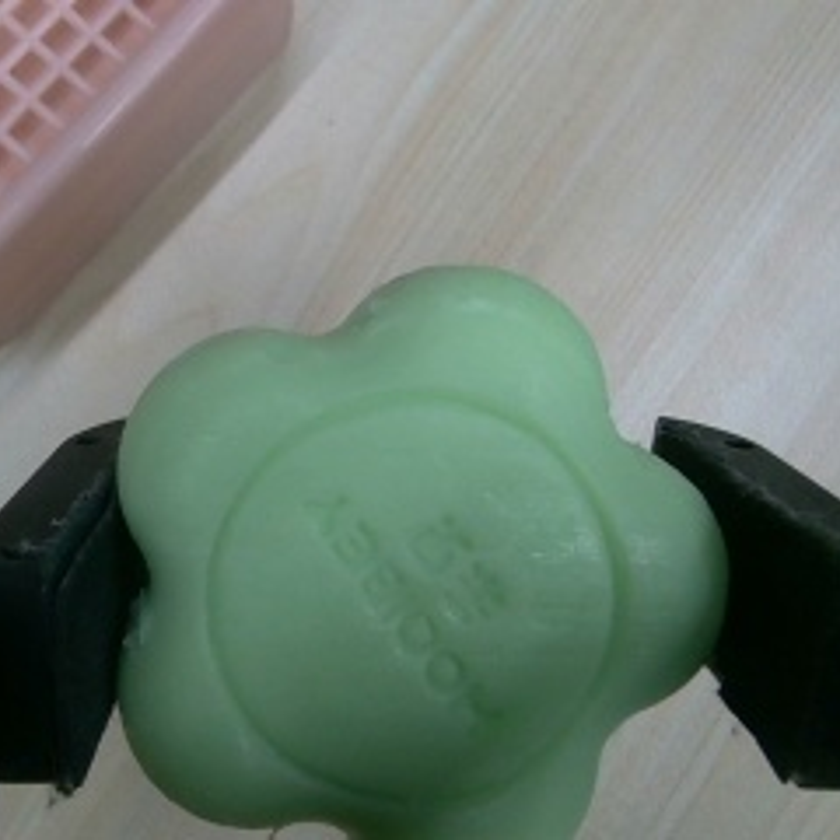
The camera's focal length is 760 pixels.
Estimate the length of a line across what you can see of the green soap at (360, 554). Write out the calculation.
Real size ≈ 5.9 cm
Edge pixels: (145, 554), (722, 554)
Apparent size = 722 - 145 = 577 px
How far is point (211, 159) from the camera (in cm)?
17.8
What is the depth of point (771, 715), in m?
0.076
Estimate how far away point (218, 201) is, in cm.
17.8
